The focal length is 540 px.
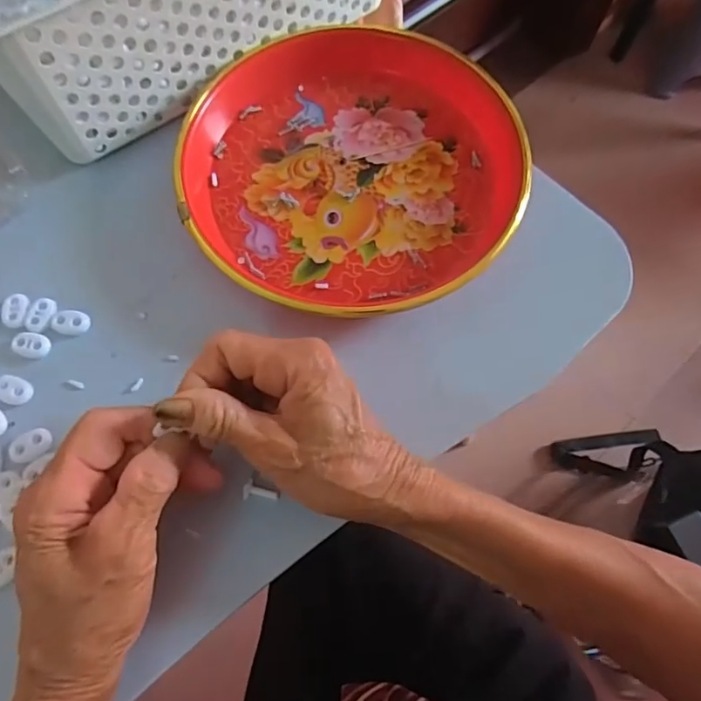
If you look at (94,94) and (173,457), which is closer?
(173,457)

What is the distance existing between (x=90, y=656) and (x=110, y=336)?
17.7 centimetres

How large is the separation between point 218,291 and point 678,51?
155.3 cm

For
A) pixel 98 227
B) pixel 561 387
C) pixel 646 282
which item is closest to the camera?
pixel 98 227

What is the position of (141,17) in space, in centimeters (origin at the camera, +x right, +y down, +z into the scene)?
(-11.8, -18.9, 30.3)

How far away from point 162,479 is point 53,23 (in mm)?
238

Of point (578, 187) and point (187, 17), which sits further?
point (578, 187)

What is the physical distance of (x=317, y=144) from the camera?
14.70 inches

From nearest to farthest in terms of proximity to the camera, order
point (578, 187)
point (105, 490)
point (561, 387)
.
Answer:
point (105, 490)
point (561, 387)
point (578, 187)

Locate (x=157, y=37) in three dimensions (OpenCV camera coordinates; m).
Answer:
(-0.116, -0.187, 0.321)

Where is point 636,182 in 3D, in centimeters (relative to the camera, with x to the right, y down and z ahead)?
(76.9, -45.2, 144.3)

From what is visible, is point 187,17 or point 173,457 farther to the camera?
point 187,17

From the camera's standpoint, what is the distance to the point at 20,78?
0.291m

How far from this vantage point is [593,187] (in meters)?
1.489

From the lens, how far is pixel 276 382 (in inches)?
9.67

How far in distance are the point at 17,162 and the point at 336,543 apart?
0.352 meters

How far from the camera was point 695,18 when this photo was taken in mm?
1296

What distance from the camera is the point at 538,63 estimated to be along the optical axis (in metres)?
1.483

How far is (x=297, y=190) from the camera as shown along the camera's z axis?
1.178 feet

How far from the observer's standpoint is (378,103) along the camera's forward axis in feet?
1.267

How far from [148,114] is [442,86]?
0.671ft

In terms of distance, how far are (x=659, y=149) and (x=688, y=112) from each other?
0.123 metres

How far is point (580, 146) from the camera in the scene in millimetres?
1482
